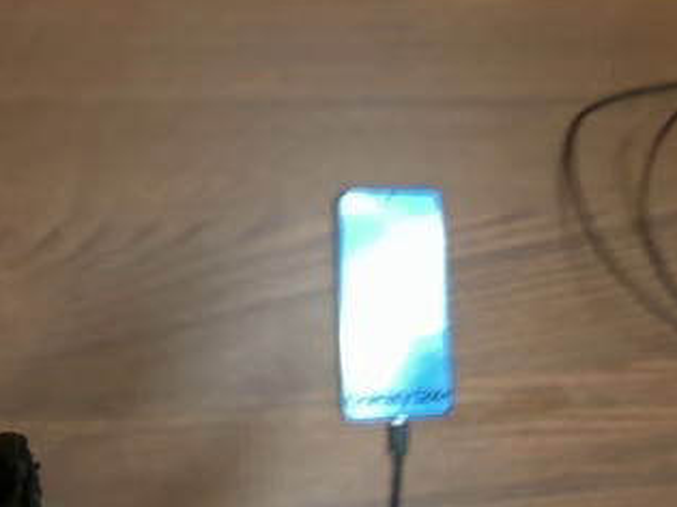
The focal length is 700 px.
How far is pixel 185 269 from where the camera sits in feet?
1.563

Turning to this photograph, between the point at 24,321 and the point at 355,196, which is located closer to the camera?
the point at 24,321

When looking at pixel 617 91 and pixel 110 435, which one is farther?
pixel 617 91

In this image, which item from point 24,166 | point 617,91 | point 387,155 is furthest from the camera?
point 617,91

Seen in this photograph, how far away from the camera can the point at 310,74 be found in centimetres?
51.7

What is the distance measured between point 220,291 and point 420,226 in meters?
0.146

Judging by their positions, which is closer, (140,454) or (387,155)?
(140,454)

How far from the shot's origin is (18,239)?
0.464 metres

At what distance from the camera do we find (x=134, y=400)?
0.457 meters

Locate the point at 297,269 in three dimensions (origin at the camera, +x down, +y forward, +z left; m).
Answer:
(0.011, 0.488, 0.028)

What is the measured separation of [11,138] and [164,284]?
142 millimetres

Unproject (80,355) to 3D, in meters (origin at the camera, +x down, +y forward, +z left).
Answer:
(0.064, 0.457, 0.164)

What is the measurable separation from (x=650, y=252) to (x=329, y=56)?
290 millimetres

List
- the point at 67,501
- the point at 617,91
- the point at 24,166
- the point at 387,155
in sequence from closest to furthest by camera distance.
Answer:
the point at 67,501, the point at 24,166, the point at 387,155, the point at 617,91

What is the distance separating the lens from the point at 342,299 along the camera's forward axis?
48.4 centimetres

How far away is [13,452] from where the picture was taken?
8.9 centimetres

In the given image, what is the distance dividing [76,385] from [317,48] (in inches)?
11.36

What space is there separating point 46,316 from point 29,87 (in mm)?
158

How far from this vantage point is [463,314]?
19.70 inches

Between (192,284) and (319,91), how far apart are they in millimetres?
168

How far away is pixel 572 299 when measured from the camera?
20.31 inches

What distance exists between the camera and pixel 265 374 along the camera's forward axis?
1.548 ft

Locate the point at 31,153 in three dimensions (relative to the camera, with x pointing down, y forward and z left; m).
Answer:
(-0.067, 0.475, 0.205)
